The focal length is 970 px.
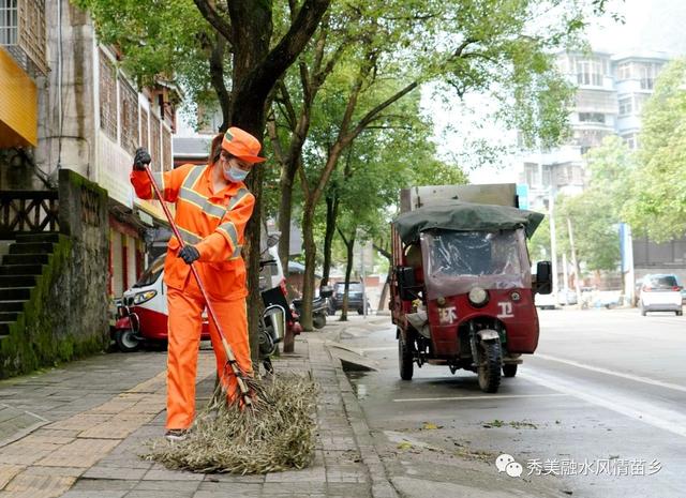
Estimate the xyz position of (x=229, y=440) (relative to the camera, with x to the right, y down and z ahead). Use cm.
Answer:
(-64, 109, 552)

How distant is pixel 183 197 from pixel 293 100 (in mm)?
20484

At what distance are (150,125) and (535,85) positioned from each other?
39.1ft

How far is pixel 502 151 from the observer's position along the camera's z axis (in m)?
28.4

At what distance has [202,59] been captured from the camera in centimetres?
2081

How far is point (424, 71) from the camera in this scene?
2088 centimetres

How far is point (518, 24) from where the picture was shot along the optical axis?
20.9 m

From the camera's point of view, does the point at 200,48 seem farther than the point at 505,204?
Yes

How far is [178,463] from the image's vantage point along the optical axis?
5406 mm

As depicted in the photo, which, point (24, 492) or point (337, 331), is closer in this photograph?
point (24, 492)

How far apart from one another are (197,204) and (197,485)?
2131 mm

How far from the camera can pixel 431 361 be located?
475 inches

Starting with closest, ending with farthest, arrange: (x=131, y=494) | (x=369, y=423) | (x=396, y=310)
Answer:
(x=131, y=494) < (x=369, y=423) < (x=396, y=310)

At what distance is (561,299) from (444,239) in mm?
55315

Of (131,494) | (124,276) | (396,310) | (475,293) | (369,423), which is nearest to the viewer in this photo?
(131,494)

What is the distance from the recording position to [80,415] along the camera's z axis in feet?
25.5

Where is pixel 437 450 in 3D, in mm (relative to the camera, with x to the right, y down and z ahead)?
(675, 1433, 6910)

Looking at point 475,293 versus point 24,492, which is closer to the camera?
point 24,492

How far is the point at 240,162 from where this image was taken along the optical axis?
6.45 metres

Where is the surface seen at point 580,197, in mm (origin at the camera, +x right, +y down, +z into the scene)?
(16039, -3476, 65625)

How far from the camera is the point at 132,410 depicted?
26.5 feet

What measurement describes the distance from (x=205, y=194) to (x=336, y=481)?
227 cm

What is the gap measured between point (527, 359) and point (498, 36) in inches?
328
